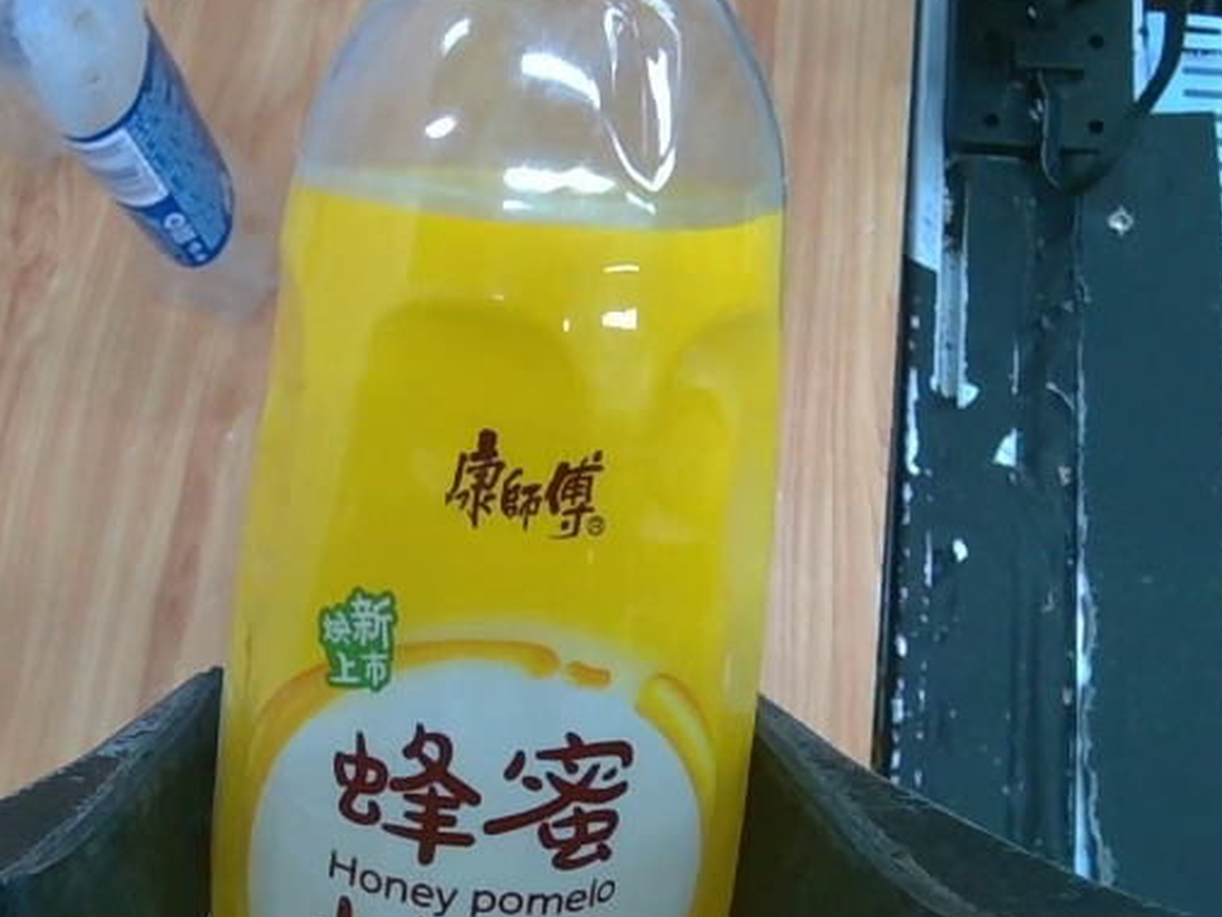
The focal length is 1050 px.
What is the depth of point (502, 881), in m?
0.10
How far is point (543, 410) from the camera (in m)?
0.08
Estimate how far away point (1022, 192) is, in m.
0.42
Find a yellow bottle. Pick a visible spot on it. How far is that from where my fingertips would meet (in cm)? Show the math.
Where the fingertips would meet: at (473, 696), depth: about 14.9 cm
Yellow bottle: at (490, 702), depth: about 9.2 cm
Ahead = object depth - fingertip depth = 9.2 - 14.9 = -5.7 cm
Right of the fingertips: about 0.2 cm
Down from the fingertips: about -0.6 cm
Distance = sqrt(ahead^2 + right^2 + down^2) = sqrt((-5.7)^2 + 0.2^2 + (-0.6)^2) = 5.7 cm
